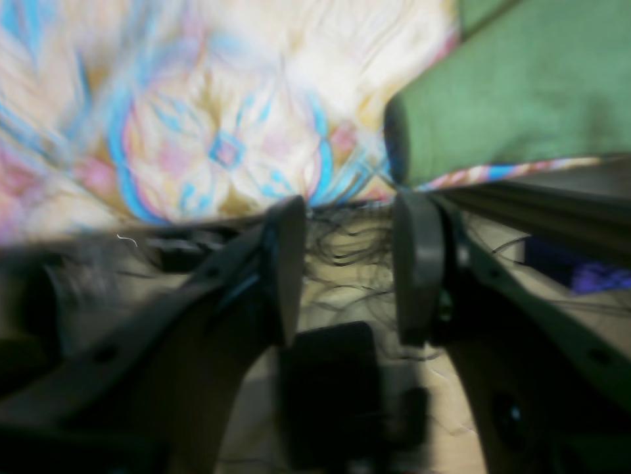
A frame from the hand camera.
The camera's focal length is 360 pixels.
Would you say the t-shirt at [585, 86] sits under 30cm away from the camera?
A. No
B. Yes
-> B
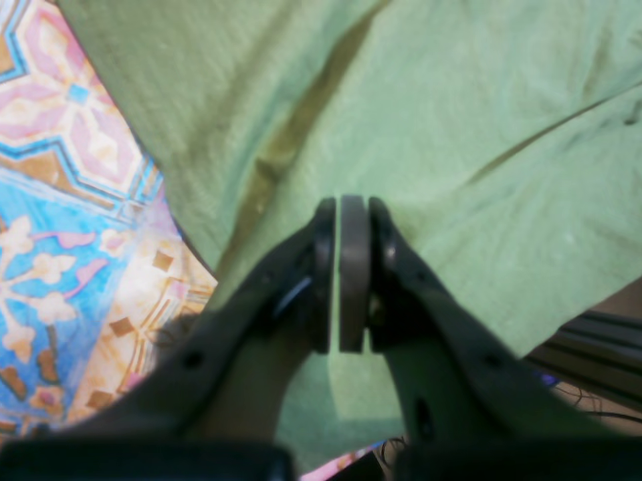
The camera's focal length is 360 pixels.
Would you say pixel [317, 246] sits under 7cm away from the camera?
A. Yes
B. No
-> B
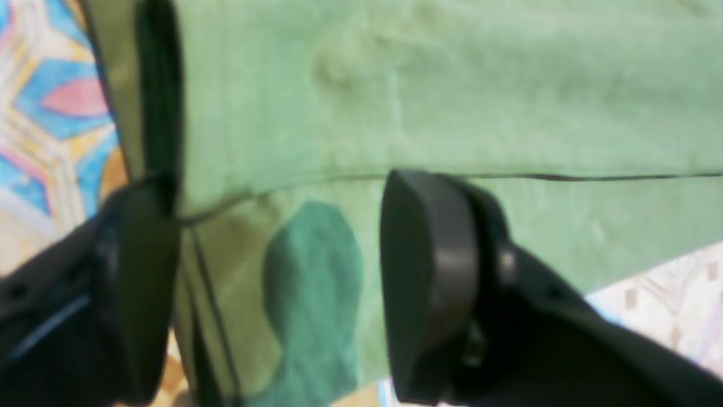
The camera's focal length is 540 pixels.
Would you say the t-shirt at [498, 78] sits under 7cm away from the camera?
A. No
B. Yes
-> A
